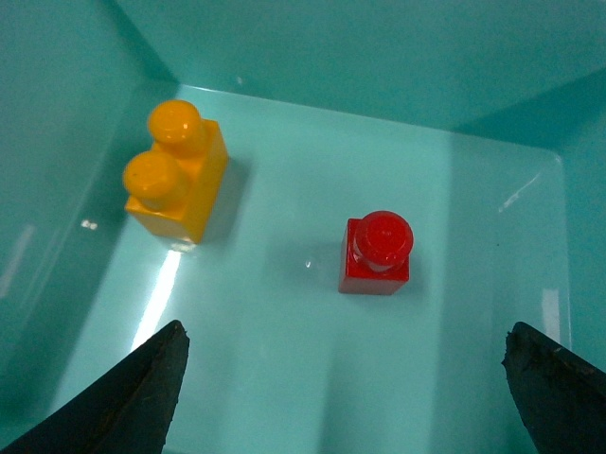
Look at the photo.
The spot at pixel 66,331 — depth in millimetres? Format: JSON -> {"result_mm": 216}
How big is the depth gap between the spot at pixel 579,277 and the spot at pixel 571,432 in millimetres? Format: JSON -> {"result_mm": 138}
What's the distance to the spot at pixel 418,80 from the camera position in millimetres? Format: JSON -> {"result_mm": 223}
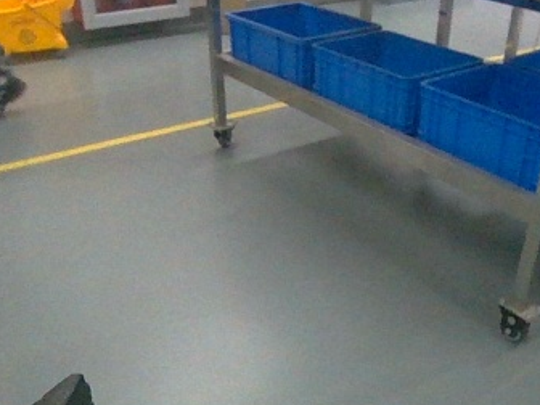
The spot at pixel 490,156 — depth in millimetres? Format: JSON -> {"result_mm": 1551}
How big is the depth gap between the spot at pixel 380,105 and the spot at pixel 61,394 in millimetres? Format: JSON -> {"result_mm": 1746}
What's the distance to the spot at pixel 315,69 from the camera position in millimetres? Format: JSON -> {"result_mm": 2053}
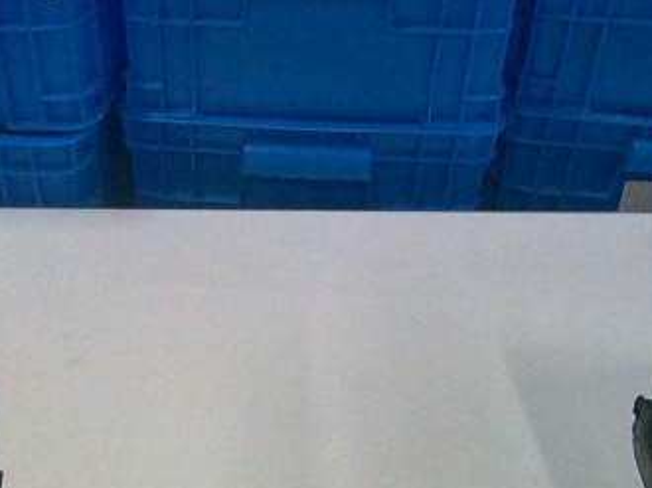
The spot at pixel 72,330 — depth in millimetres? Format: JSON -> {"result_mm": 493}
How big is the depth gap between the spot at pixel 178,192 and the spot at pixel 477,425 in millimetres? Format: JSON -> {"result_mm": 231}
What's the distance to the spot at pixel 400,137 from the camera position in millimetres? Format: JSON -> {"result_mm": 649}
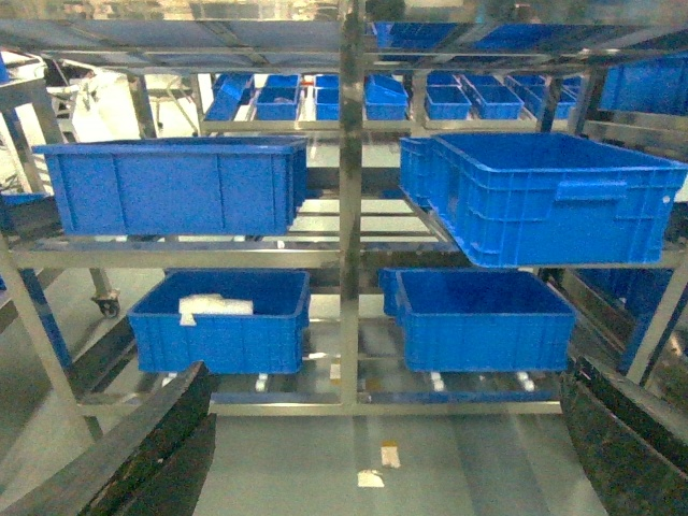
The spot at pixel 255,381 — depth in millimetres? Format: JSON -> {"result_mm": 1162}
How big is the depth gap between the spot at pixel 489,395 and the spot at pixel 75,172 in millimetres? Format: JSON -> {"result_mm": 246}
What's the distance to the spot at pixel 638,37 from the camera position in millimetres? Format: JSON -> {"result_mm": 745}
